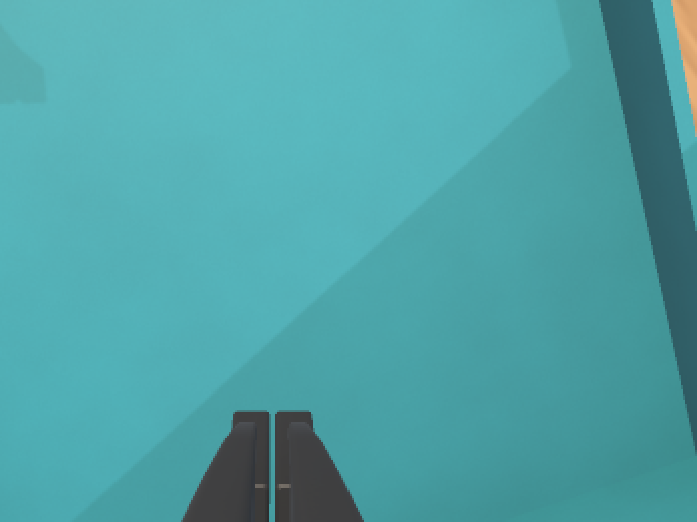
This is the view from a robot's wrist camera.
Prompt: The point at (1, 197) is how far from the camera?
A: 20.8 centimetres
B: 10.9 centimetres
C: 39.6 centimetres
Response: A

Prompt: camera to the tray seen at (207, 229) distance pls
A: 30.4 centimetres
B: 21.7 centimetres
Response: B

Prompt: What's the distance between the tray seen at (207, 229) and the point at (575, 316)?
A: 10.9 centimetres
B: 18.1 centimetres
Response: A

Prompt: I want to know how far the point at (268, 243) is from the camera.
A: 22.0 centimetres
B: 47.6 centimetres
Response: A

